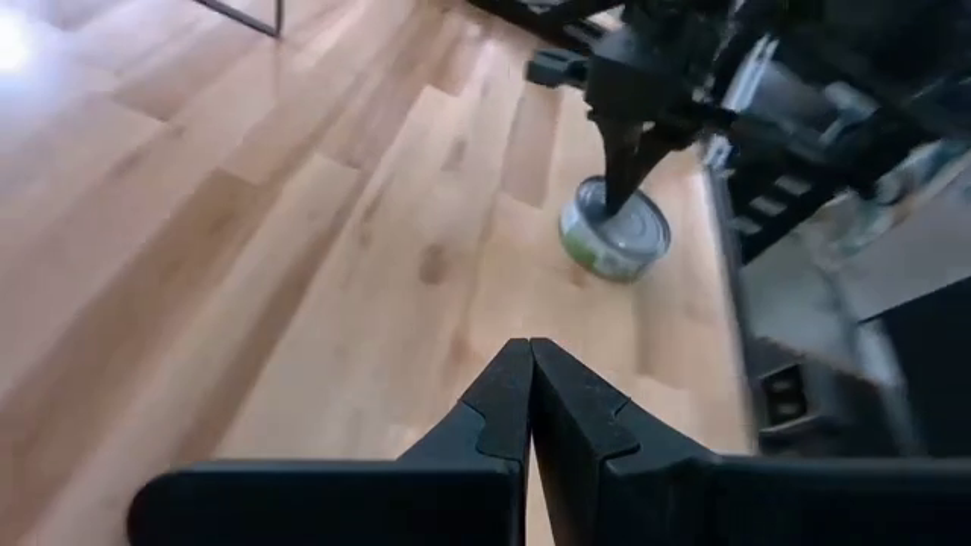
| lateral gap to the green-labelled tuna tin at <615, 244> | right 8 centimeters |
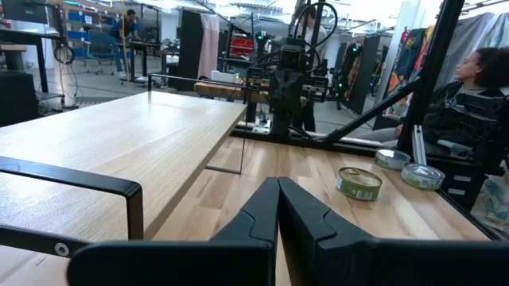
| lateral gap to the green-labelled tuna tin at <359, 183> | right 19 centimeters |
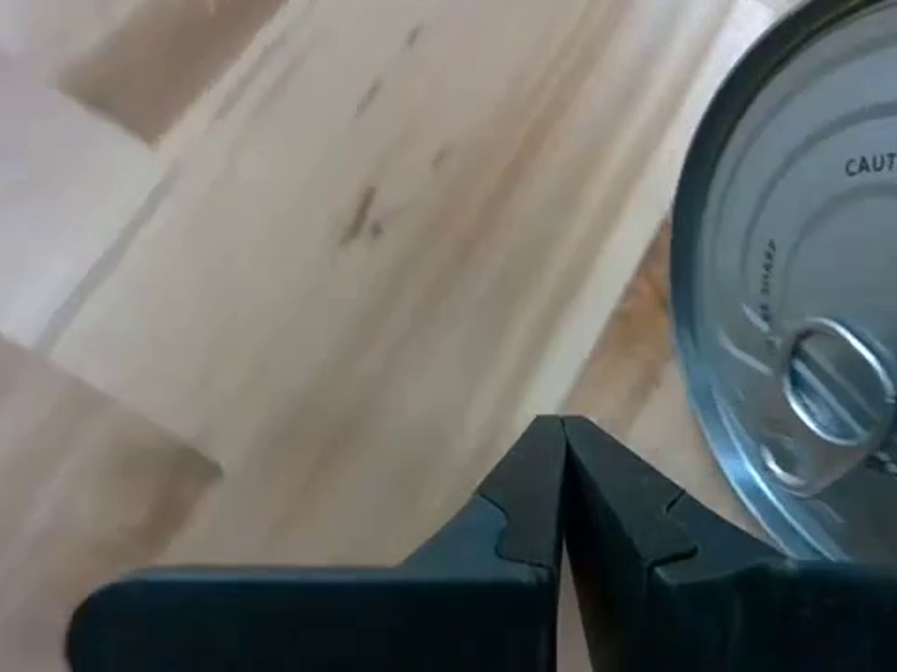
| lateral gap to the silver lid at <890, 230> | right 5 centimeters |
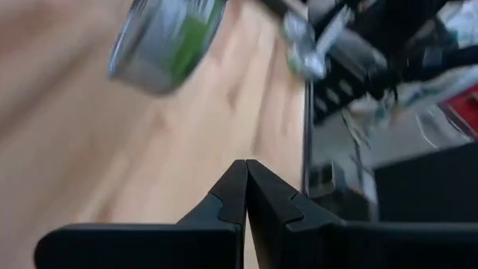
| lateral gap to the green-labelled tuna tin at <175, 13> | left 3 centimeters |
